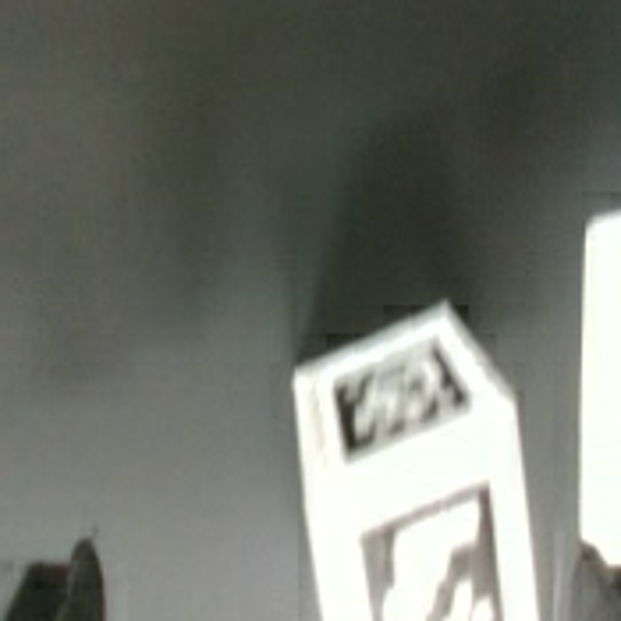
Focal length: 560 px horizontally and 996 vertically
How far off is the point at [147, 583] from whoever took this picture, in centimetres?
11.1 centimetres
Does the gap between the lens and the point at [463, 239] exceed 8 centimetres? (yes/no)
yes
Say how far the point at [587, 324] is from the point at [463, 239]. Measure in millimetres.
27 millimetres
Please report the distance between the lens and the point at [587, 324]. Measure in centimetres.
11.1 centimetres
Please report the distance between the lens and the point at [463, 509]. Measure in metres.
0.082 metres
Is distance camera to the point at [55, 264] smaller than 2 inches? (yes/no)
no
